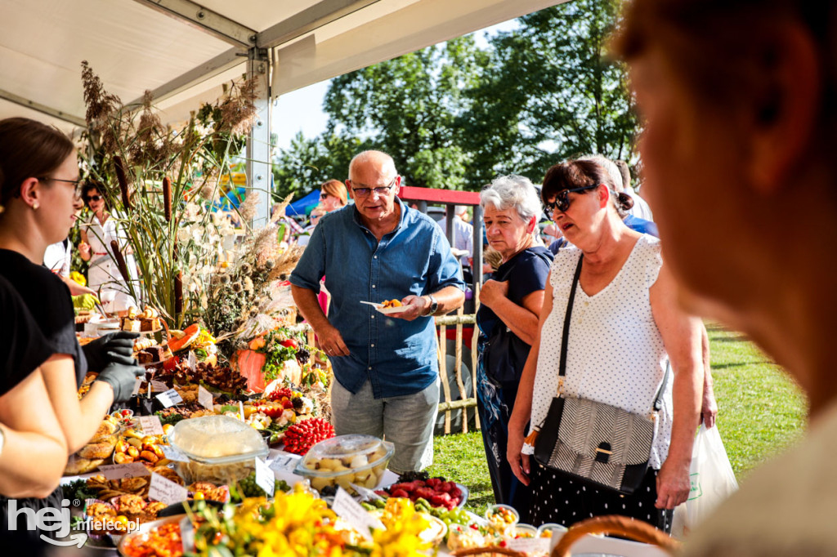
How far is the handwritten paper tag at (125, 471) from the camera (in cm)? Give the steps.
Endpoints: (100, 473), (148, 468)
Physical span ≈ 14.9 cm
Span in the image = √((148 − 100)² + (473 − 468)²) = 48 px
Focal length ≈ 610 px
Depth = focal length × physical span / span in the image = 610 × 14.9 / 48 = 189.4 cm
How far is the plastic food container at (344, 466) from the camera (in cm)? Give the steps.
Endpoints: (297, 464), (389, 460)
Physical span ≈ 26.0 cm
Span in the image = √((389 − 297)² + (464 − 460)²) = 92 px
Depth = focal length × physical span / span in the image = 610 × 26.0 / 92 = 172.4 cm
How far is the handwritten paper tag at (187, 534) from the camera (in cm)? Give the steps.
Endpoints: (185, 516), (190, 552)
Physical span ≈ 6.8 cm
Span in the image = √((190 − 185)² + (552 − 516)²) = 36 px
Depth = focal length × physical span / span in the image = 610 × 6.8 / 36 = 115.2 cm
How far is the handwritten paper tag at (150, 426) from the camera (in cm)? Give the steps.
Endpoints: (139, 425), (162, 425)
Physical span ≈ 8.9 cm
Span in the image = 162 − 139 = 23 px
Depth = focal length × physical span / span in the image = 610 × 8.9 / 23 = 236.0 cm
